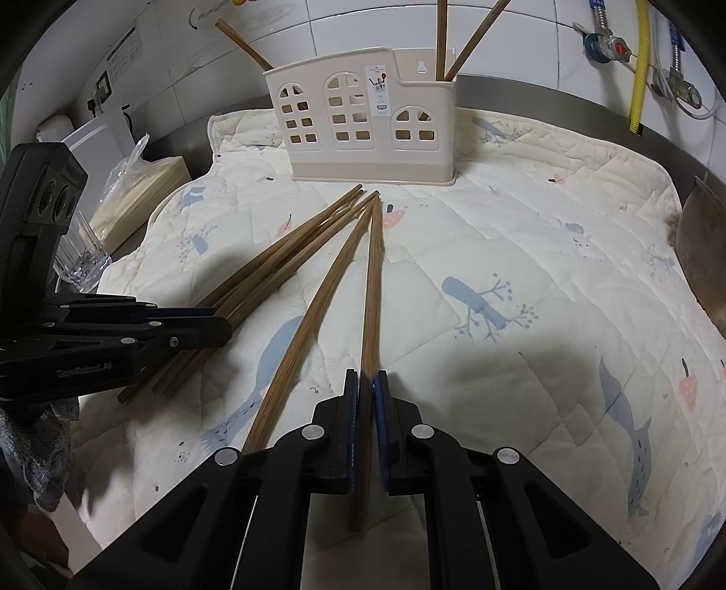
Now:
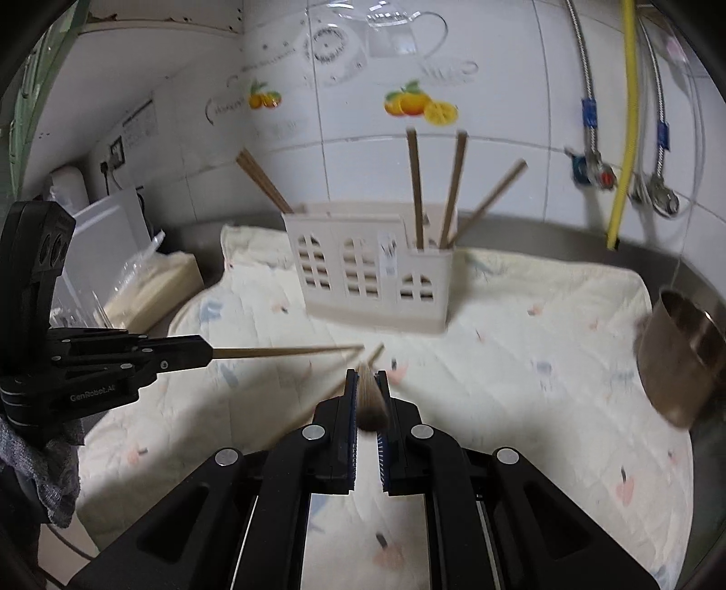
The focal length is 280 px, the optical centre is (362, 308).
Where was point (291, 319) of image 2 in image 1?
[276, 184]
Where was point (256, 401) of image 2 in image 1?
[223, 260]
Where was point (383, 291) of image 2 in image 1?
[375, 134]
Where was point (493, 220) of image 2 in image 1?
[501, 83]
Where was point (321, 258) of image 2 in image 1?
[305, 107]
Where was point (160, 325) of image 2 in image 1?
[144, 226]
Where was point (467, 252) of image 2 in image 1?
[474, 113]
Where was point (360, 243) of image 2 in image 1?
[346, 81]
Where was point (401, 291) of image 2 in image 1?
[397, 131]
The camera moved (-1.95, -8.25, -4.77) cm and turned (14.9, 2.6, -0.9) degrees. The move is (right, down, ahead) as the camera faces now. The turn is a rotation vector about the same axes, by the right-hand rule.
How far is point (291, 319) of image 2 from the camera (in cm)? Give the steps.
Match in image 1: (276, 184)
Lens distortion: too large to triangulate
Depth by eye ≈ 37.5 cm
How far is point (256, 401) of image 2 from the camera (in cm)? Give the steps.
Match in image 1: (223, 260)
Lens distortion: too large to triangulate
Depth by eye ≈ 26.3 cm
